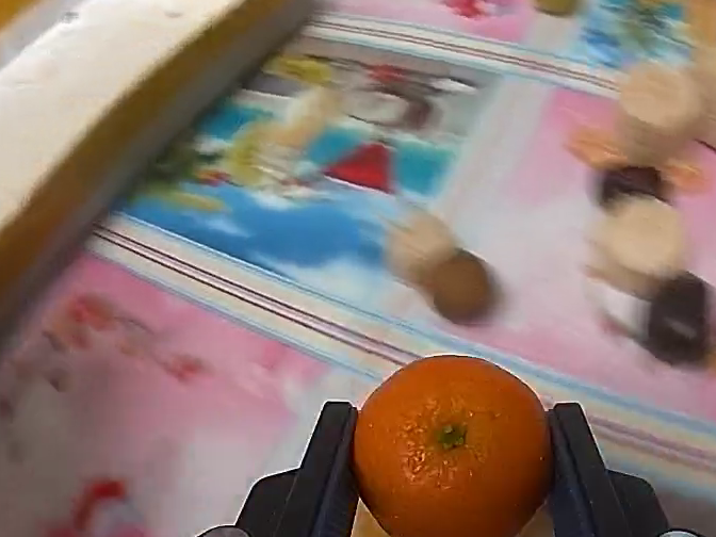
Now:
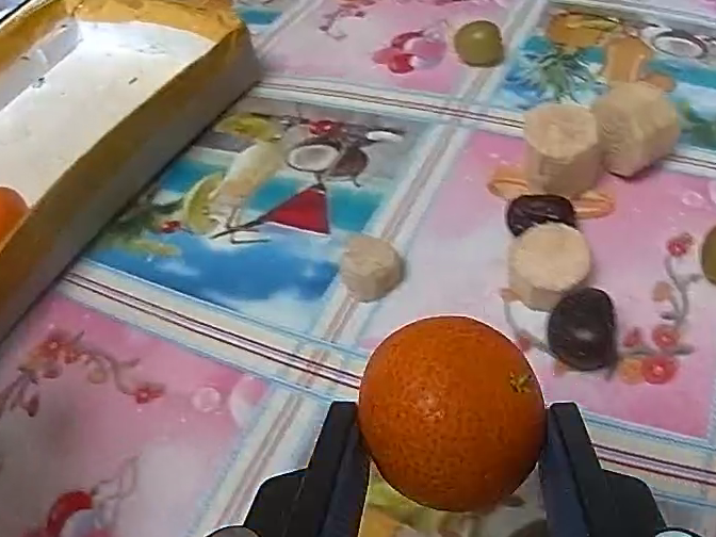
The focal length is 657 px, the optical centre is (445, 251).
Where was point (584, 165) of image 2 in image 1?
[678, 134]
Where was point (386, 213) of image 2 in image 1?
[455, 174]
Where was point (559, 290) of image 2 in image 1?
[650, 272]
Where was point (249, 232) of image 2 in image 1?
[305, 188]
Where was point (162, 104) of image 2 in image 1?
[208, 43]
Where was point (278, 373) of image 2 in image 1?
[332, 350]
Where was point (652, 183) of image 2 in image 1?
out of view
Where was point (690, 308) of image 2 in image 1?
out of view
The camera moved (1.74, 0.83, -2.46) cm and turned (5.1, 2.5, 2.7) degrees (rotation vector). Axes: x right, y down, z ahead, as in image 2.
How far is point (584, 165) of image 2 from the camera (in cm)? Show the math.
Match in image 1: (678, 134)
Lens distortion: too large to triangulate
Estimated depth ~ 25.2 cm
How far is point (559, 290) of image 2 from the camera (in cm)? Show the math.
Match in image 1: (650, 272)
Lens distortion: too large to triangulate
Estimated depth ~ 22.2 cm
